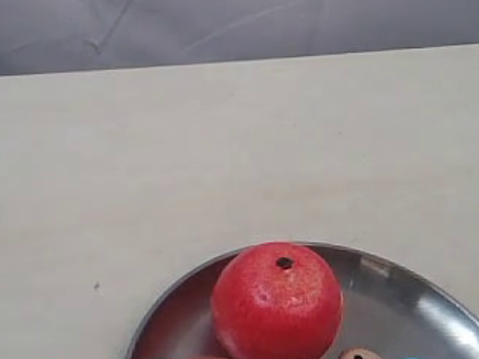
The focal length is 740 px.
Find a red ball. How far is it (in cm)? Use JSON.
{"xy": [279, 306], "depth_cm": 44.3}
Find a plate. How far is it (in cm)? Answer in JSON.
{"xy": [449, 309], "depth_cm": 51.6}
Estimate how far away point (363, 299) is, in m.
0.531
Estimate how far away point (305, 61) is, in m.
0.734
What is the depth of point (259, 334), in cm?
44.7
